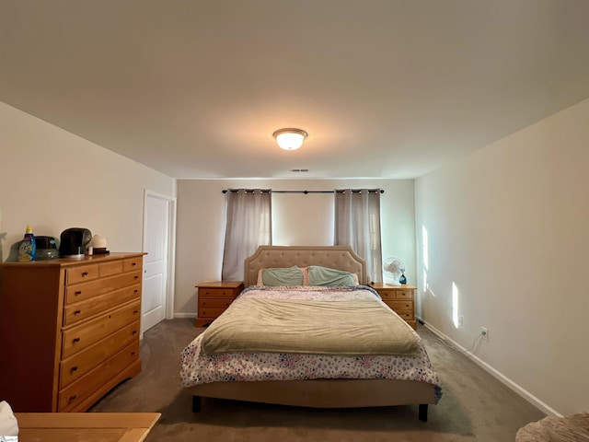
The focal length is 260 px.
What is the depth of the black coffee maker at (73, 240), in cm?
228.3
